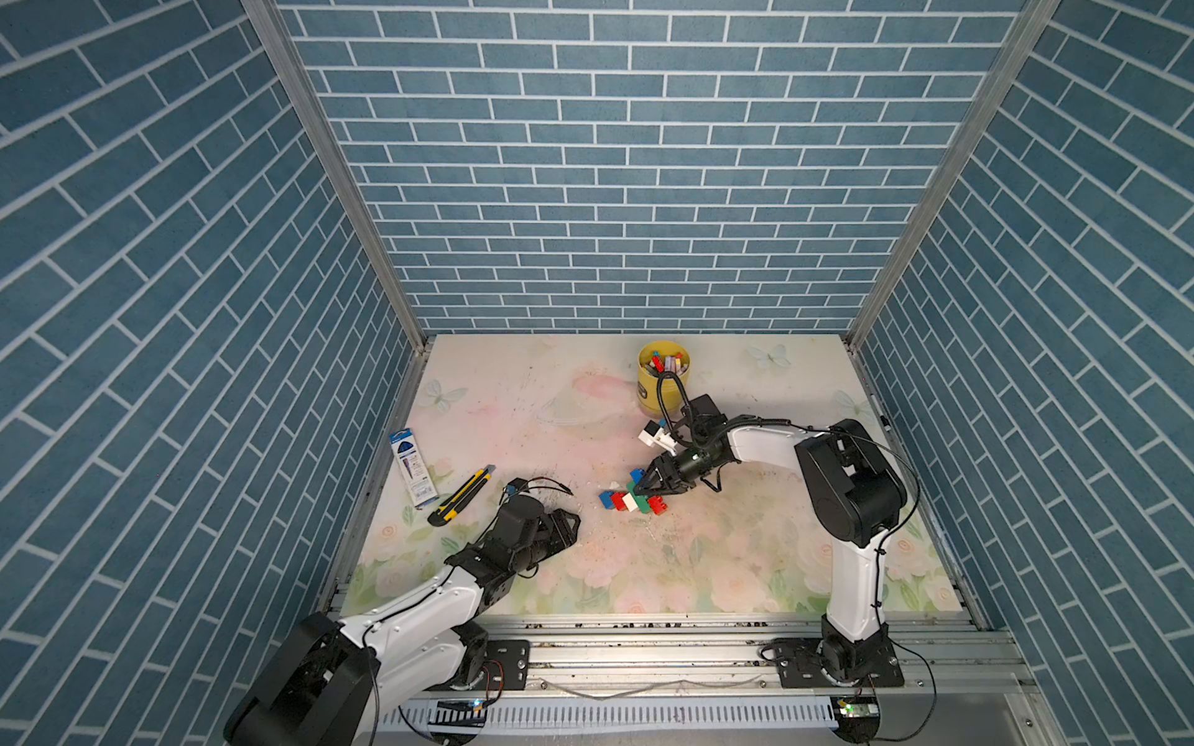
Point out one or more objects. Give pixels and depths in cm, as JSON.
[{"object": "white blue pen box", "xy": [416, 476], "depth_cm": 95.9}, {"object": "aluminium base rail", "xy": [589, 672], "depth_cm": 75.2}, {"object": "yellow black utility knife", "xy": [448, 510], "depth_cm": 90.8}]
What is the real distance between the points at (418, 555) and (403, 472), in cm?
18.2
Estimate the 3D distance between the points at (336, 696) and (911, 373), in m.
1.160
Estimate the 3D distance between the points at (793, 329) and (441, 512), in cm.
99.1
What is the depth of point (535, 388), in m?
1.133
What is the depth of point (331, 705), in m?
0.410
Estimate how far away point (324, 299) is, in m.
0.875
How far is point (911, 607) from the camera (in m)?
0.819
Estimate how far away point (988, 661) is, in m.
0.771
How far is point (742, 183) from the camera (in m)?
0.935
